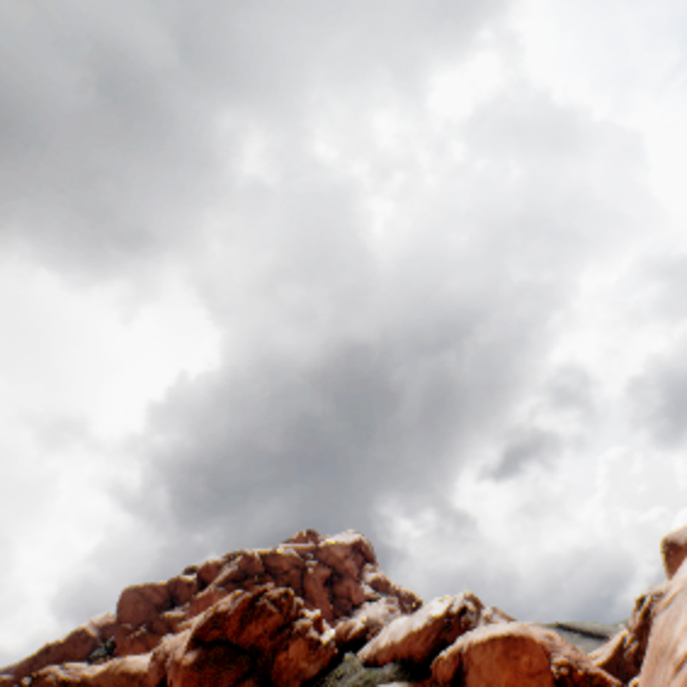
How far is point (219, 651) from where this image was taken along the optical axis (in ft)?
192

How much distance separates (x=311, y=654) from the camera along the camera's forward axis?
180 ft

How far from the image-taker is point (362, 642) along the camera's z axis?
181 ft

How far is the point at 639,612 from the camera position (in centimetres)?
7929

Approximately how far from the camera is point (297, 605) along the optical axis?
59.8 m

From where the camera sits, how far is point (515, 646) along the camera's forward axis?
40370mm

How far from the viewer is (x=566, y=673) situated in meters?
40.3
